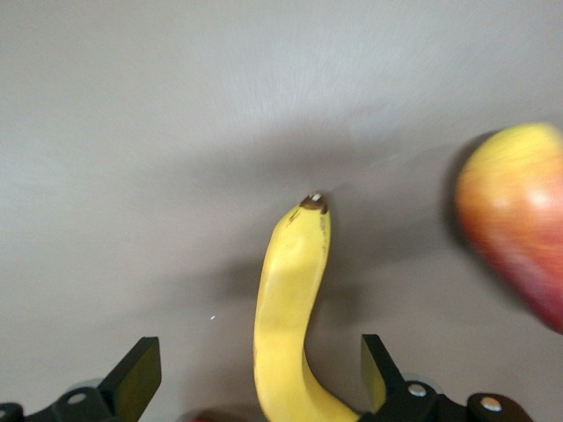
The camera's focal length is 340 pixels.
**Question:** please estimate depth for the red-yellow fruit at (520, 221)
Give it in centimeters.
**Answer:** about 15.6 cm

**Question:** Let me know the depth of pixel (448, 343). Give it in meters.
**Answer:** about 0.229 m

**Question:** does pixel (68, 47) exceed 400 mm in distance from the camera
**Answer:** nope

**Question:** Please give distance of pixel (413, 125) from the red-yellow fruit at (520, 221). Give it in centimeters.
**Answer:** about 7.4 cm

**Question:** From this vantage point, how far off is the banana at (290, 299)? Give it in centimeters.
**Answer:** about 19.4 cm

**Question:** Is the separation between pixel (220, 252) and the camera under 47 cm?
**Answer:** yep

